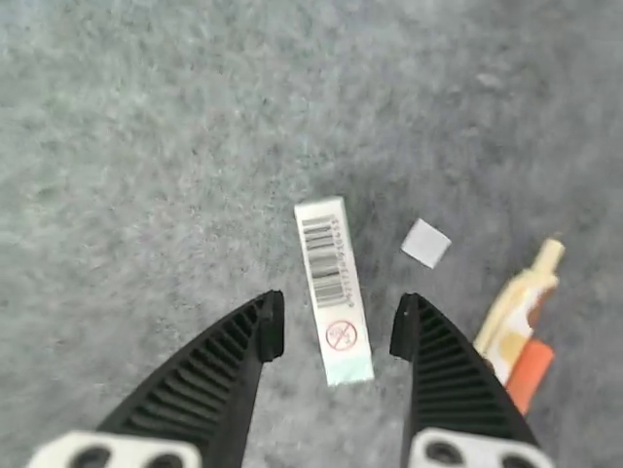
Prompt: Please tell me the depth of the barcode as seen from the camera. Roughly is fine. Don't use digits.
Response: Five inches

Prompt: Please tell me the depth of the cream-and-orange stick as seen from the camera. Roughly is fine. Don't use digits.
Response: Six inches

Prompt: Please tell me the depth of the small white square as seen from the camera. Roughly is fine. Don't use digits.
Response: Six inches

